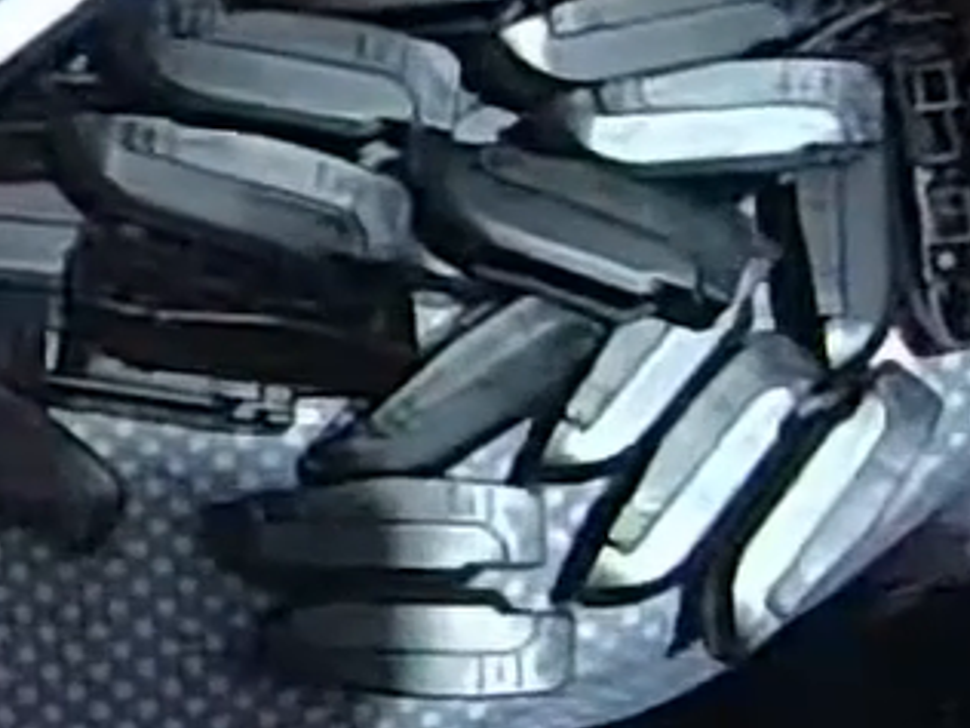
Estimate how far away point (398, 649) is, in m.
0.32
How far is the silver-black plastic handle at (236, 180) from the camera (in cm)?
31.0
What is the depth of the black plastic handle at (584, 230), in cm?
31.5
